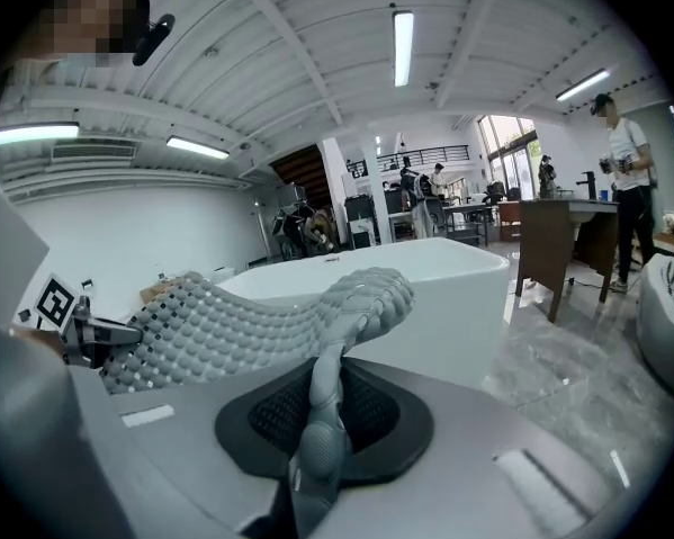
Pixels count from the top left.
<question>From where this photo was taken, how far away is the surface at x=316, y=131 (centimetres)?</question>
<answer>270.6</answer>
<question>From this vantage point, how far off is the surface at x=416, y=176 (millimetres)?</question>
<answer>2182</answer>
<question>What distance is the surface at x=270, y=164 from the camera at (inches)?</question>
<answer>138.2</answer>
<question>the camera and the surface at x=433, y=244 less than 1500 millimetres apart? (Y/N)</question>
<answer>Y</answer>
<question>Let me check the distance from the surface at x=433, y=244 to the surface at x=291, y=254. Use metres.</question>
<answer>3.269</answer>
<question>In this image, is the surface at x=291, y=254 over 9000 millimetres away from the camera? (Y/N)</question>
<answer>N</answer>
